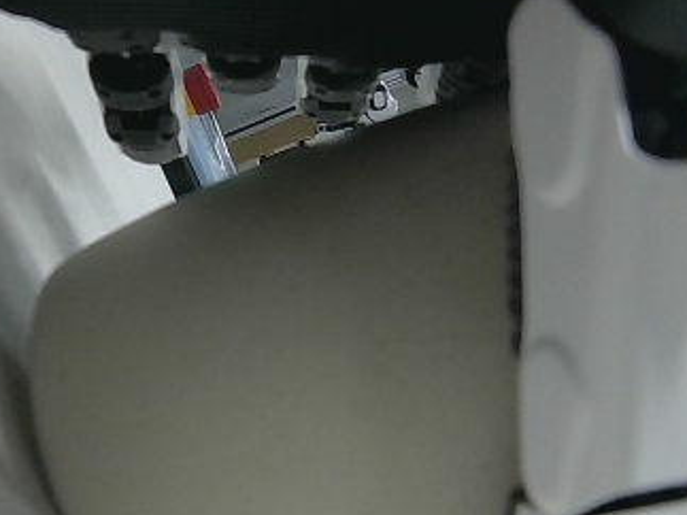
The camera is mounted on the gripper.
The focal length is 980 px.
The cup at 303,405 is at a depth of 111 millimeters.
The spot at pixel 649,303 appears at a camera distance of 83 millimeters.
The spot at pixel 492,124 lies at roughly 114 millimeters from the camera.
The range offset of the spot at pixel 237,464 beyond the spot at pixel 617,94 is 36 millimeters.
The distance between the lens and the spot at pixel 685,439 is 87 millimeters.
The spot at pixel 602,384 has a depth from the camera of 86 millimeters.
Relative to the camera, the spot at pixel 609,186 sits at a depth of 81 millimeters.
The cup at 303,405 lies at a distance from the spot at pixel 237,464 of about 12 millimeters.
